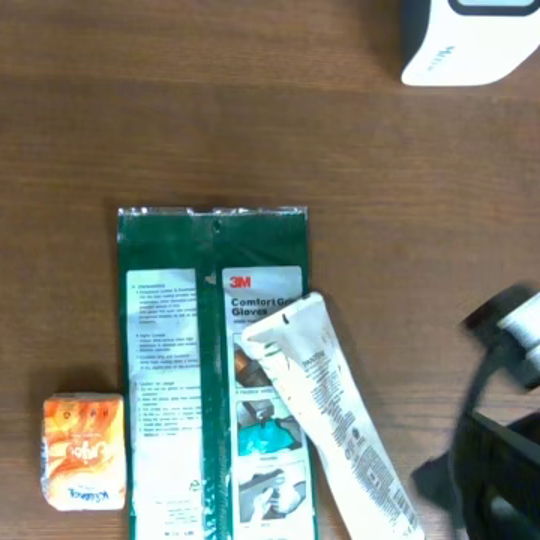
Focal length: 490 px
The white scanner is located 36.0 cm from the end effector's fingertips.
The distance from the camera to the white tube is 35.6 cm.
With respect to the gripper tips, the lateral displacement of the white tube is 5.6 cm right.
